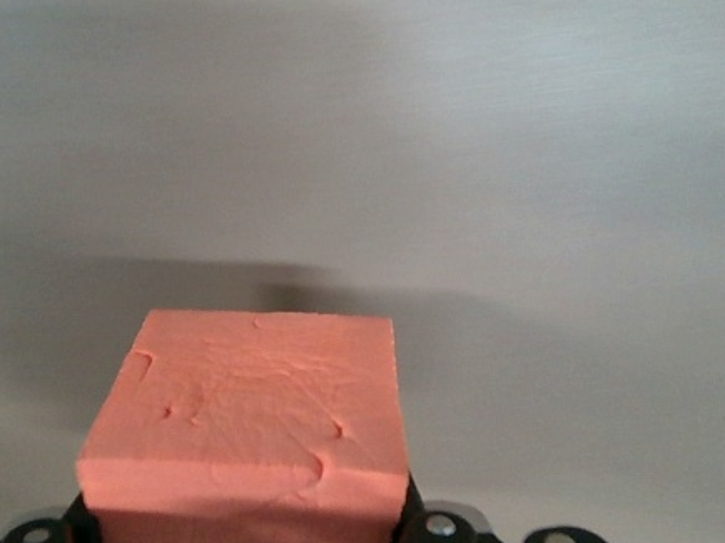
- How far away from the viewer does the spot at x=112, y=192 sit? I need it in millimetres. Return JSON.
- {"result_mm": 193}
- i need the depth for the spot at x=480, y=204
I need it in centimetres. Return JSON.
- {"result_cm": 20.1}
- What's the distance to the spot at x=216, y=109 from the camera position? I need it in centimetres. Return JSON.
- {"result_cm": 18.6}
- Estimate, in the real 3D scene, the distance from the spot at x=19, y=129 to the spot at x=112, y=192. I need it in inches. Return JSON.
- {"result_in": 1.3}
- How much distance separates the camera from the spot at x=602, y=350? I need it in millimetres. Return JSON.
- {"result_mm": 220}
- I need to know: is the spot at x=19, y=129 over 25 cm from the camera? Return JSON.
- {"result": false}
